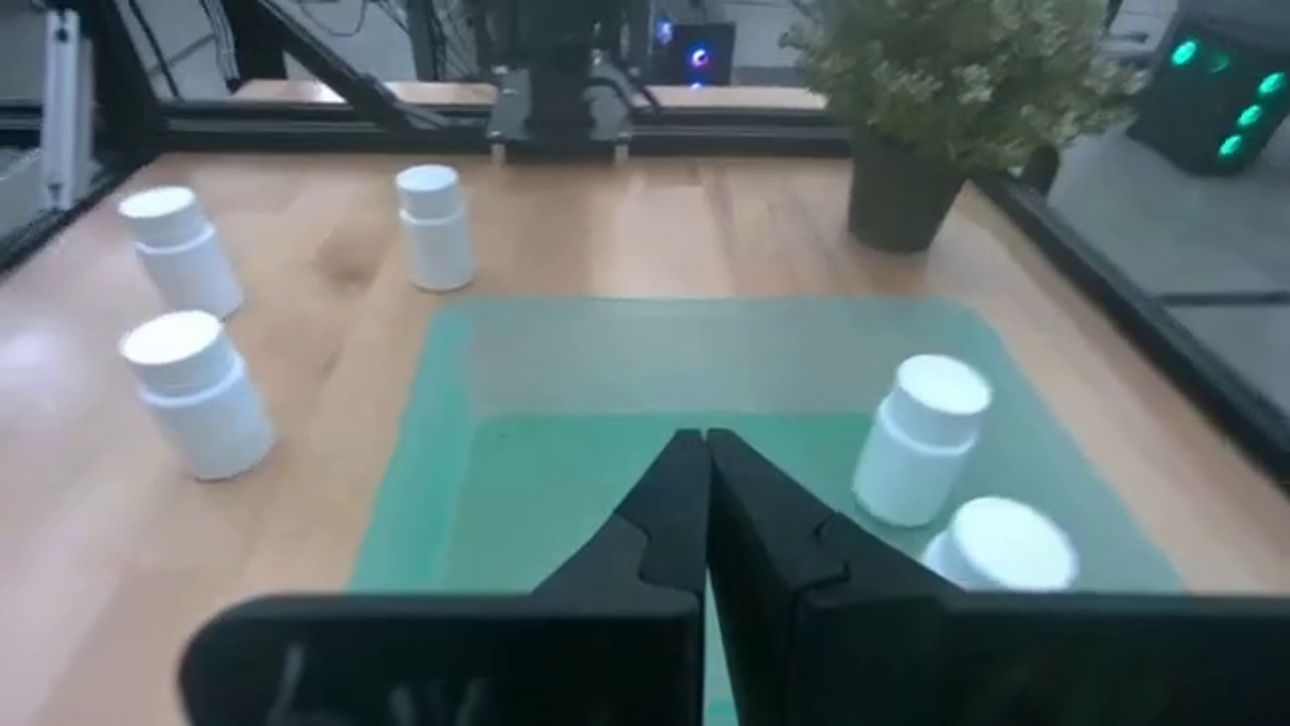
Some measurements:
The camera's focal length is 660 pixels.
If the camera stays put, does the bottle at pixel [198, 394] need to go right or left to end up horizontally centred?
Right.
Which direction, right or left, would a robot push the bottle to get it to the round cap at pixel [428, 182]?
Right.
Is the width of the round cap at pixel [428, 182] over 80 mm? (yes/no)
No.
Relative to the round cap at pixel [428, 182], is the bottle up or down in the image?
Down.
